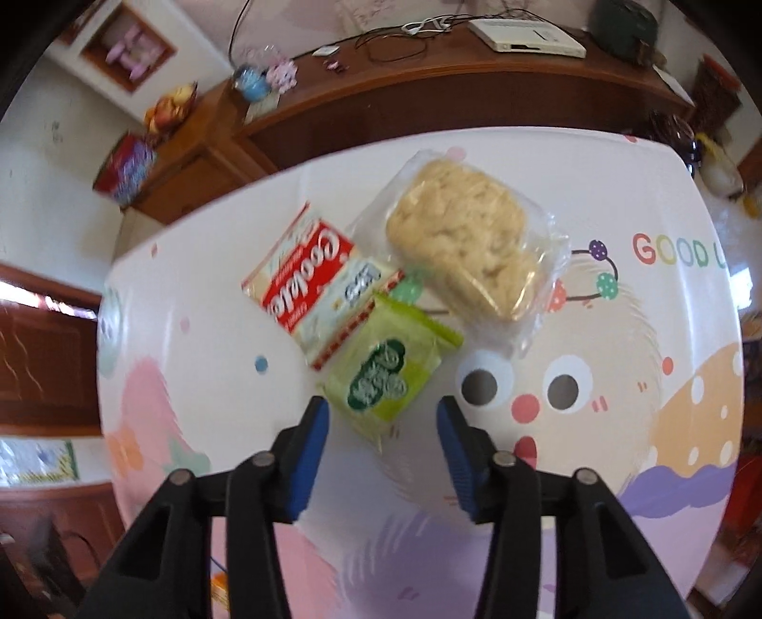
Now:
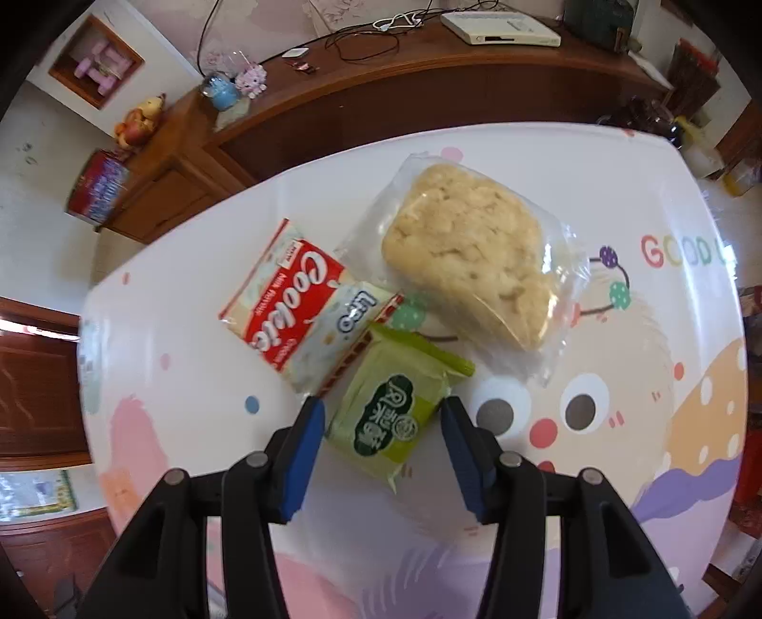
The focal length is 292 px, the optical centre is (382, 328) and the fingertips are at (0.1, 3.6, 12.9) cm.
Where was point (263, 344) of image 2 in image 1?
[279, 309]
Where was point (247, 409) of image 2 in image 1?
[257, 369]
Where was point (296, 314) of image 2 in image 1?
[310, 284]
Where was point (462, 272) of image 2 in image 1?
[452, 249]
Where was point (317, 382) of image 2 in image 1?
[323, 342]
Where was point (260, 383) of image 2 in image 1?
[272, 343]
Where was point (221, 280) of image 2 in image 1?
[245, 253]
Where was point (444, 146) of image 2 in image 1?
[450, 145]
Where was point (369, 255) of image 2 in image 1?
[375, 235]
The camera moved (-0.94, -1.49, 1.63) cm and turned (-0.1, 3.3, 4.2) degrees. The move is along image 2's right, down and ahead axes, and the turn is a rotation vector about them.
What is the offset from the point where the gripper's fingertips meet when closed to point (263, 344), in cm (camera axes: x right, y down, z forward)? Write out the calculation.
Match in image 1: (279, 309)
Lens distortion: small
Without the rotation = (279, 309) rotated by (0.1, -3.3, -4.2) degrees = (259, 316)
Parallax in y = 316 - 344 = -28 px
Pixels from centre = 316 - 328 = -12 px
Depth = (focal length * move down - pixels from centre * move ahead) / parallax = (292 * (-1.49) - (-12) * 1.63) / (-28) = (-435.08 - (-19.56)) / (-28) = -415.52 / (-28) = 14.8 cm
Right of the camera ≈ -6.4 cm
Down from the camera ≈ 0.9 cm
From the fingertips = (right, down, depth) - fingertips = (-6.4, 0.9, 14.8) - (0.1, 3.6, 12.9) = (-6.5, -2.7, 1.9) cm
Between the fingers? no
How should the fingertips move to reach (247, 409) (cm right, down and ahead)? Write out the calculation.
Match in image 1: (257, 369)
Lens distortion: too large to triangulate
Depth ≈ 14.7 cm
Right of the camera ≈ -7.6 cm
Down from the camera ≈ 4.6 cm
From the fingertips = (right, down, depth) - fingertips = (-7.6, 4.6, 14.7) - (0.1, 3.6, 12.9) = (-7.7, 1.0, 1.8) cm
Between the fingers? no
